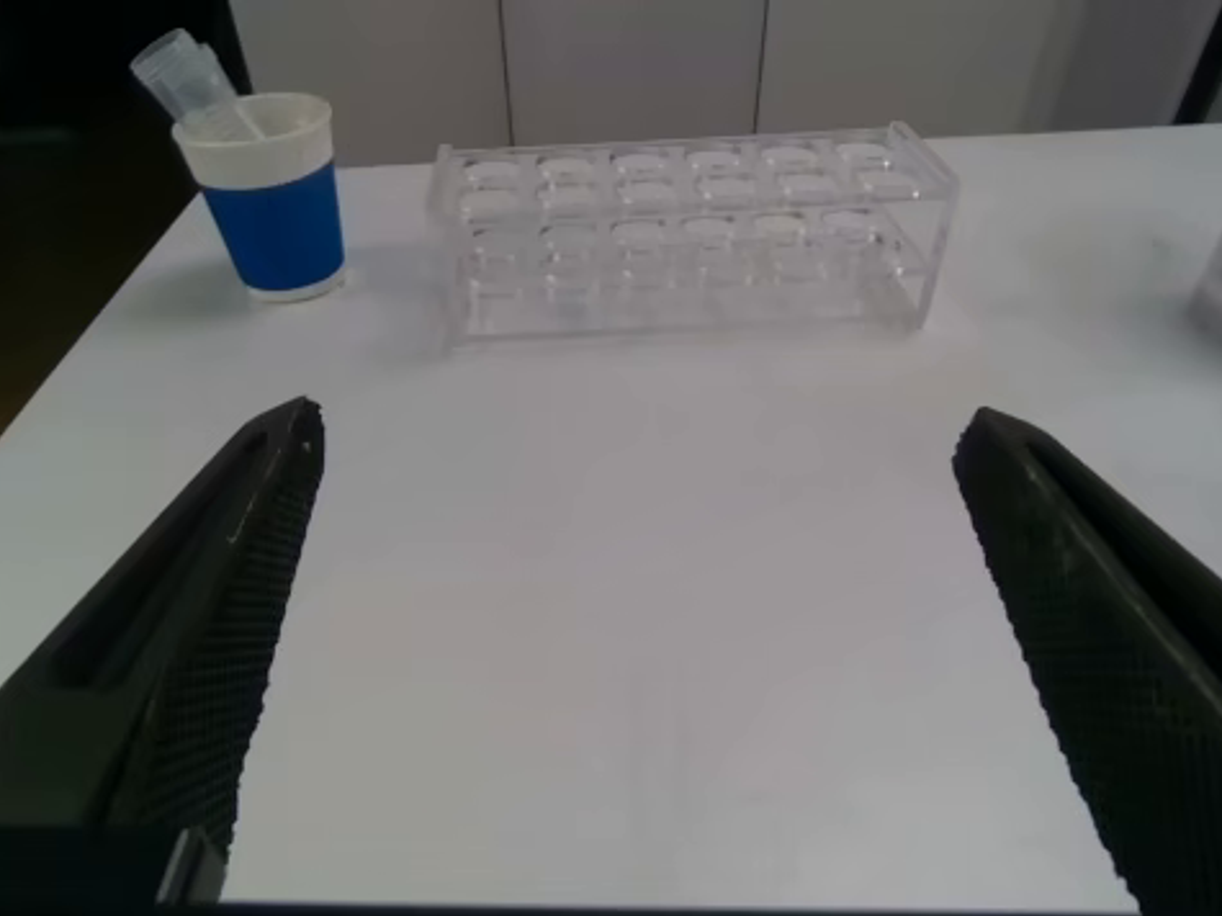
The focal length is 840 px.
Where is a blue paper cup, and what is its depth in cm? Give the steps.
Pixel: (263, 178)
Endpoints: (242, 99), (319, 292)
Apparent size = sqrt((319 - 242)^2 + (292 - 99)^2) = 208 px
Real size ≈ 10.7 cm
Depth = focal length * real size / apparent size = 840 * 10.7 / 208 = 43.2 cm
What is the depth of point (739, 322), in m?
0.418
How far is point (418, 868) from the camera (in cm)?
22.3
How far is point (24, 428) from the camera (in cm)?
38.3
